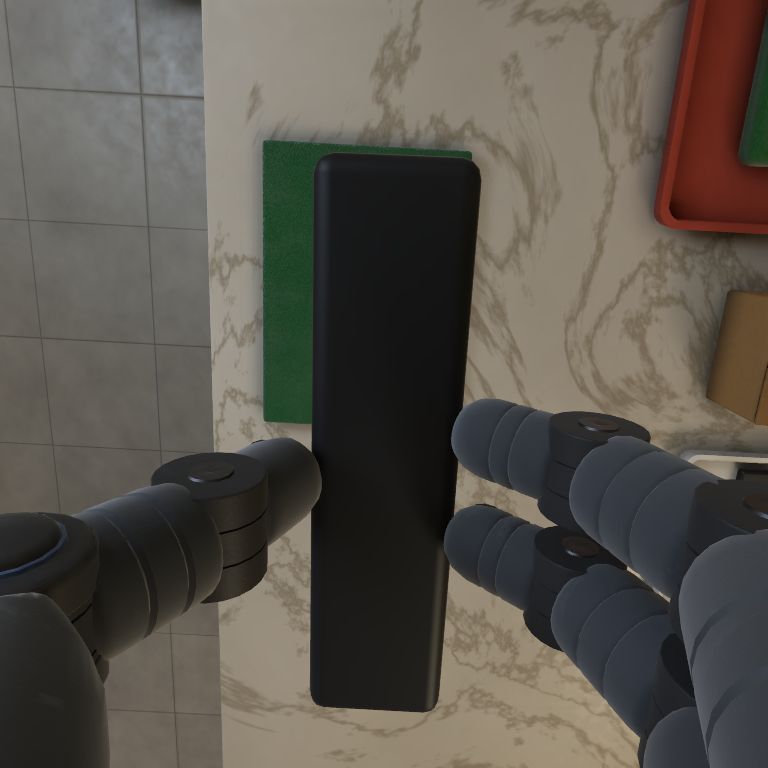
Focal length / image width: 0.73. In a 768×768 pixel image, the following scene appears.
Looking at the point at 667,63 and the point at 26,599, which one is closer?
the point at 26,599

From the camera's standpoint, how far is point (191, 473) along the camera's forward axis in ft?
0.397

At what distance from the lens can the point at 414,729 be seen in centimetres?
88.2

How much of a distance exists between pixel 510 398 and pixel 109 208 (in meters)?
1.314

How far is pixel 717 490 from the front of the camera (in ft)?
0.304

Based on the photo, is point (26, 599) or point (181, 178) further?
point (181, 178)

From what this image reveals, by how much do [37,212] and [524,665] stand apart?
1.618 meters

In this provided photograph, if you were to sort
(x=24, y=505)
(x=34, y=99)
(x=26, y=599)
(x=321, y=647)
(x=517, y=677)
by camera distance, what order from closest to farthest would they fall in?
1. (x=26, y=599)
2. (x=321, y=647)
3. (x=517, y=677)
4. (x=34, y=99)
5. (x=24, y=505)

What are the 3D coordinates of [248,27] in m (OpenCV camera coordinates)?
(-0.150, -0.395, 0.627)

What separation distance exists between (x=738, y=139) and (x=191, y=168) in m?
1.298

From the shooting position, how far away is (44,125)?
1.489 meters

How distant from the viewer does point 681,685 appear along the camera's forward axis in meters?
0.092

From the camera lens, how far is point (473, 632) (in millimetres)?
834

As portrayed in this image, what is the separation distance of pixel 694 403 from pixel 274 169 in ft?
1.975

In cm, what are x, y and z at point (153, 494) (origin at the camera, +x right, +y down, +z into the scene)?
(-4.5, 2.1, 10.9)

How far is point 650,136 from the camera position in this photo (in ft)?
2.143

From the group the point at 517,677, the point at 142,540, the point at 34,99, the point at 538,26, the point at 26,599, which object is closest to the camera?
the point at 26,599

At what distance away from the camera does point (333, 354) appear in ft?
0.464

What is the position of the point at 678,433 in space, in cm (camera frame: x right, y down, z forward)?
(38.9, 6.5, 74.9)

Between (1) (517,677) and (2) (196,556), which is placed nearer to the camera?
(2) (196,556)

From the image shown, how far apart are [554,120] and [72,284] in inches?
56.43

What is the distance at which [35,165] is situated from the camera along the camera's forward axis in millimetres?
1515

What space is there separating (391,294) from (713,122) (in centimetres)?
68.6
